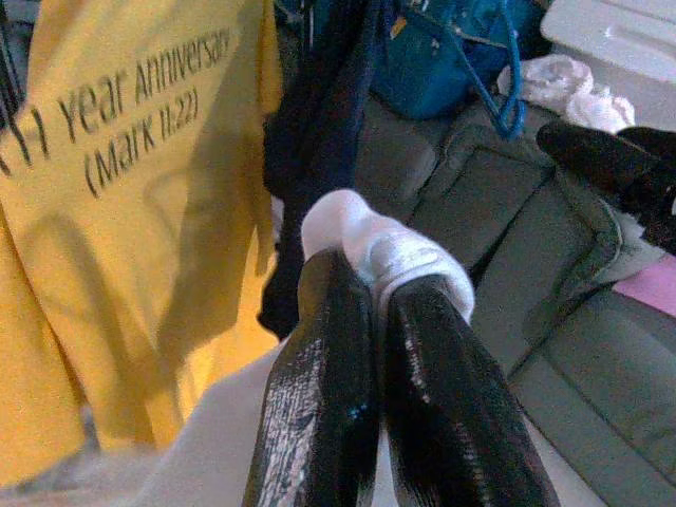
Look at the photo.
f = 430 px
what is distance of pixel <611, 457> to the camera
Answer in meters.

0.871 meters, roughly.

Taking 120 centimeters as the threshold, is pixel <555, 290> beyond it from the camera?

No.

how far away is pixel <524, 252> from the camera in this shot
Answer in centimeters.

Pixel <524, 252> sits about 93.6 centimeters away.

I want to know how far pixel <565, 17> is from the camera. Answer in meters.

Depth: 0.879 meters.

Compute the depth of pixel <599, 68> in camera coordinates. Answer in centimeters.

I'd say 87.6 centimeters.

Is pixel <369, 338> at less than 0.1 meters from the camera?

Yes.

